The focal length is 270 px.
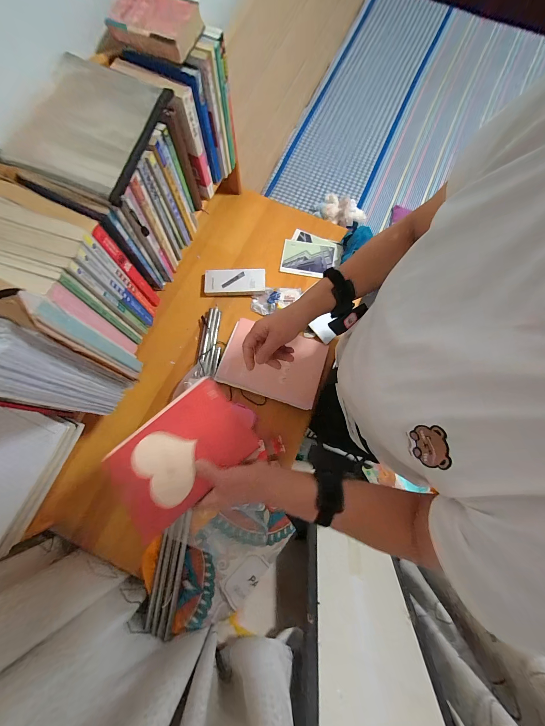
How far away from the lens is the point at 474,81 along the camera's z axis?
4.048ft

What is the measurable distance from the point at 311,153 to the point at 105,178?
108.3 cm

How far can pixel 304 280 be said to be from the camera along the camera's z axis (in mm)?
776

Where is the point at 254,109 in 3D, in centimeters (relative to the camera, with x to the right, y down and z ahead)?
(-6.9, -97.7, 102.1)

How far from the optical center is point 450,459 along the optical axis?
208 mm

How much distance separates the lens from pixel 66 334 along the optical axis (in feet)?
1.214

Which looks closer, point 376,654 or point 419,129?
point 376,654

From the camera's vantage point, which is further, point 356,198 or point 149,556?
point 356,198

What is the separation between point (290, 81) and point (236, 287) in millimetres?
989

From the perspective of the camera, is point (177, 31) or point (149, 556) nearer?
point (177, 31)

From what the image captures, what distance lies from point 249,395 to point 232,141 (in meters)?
0.635

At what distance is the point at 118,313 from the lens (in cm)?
50.4

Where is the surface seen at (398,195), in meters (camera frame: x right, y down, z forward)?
(0.551, -0.738, 1.166)

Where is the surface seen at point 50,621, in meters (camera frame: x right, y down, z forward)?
(-0.367, 0.428, 0.440)

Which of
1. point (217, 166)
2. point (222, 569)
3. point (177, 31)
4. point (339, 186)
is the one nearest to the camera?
point (177, 31)

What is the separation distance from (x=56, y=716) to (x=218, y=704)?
279 mm

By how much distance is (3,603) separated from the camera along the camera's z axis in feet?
1.427

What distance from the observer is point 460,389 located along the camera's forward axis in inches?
8.01

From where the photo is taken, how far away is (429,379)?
0.232 m

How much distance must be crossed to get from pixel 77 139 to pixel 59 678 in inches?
32.53

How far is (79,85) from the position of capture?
1.392ft

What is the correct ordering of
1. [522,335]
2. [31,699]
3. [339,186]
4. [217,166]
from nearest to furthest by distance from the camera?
[522,335], [31,699], [217,166], [339,186]

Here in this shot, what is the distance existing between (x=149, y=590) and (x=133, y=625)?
0.060m
